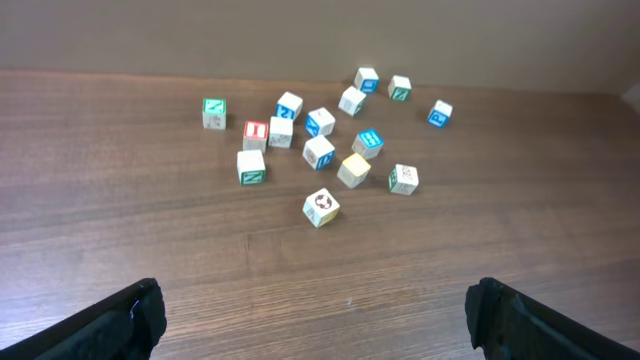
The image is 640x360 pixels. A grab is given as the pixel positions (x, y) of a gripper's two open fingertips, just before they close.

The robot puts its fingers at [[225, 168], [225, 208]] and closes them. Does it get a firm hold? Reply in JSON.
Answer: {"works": false, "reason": "misses"}

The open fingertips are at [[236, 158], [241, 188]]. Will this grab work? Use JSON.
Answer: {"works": true}

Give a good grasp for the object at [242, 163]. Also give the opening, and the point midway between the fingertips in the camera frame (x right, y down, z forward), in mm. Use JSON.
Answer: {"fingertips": [[229, 173], [269, 169]], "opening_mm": 52, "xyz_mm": [-90, -12, 416]}

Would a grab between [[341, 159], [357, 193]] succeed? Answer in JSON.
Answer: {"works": true}

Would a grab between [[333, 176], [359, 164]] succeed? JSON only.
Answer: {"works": true}

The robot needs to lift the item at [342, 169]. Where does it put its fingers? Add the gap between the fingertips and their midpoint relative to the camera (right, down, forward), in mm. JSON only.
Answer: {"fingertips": [[338, 163], [365, 187]], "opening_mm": 51, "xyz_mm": [44, -8, 451]}

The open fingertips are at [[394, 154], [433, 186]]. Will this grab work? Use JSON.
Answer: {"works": false, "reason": "misses"}

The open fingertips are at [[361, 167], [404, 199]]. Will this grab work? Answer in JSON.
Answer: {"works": false, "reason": "slips"}

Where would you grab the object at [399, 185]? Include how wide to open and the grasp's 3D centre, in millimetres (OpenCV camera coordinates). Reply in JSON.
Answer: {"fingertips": [[382, 165], [423, 198]], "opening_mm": 75, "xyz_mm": [118, 1, 465]}

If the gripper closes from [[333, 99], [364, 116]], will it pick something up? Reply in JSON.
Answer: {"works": true}

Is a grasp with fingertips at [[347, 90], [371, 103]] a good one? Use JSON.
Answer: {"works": false, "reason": "misses"}

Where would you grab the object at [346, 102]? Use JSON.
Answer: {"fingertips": [[337, 98], [363, 114]]}

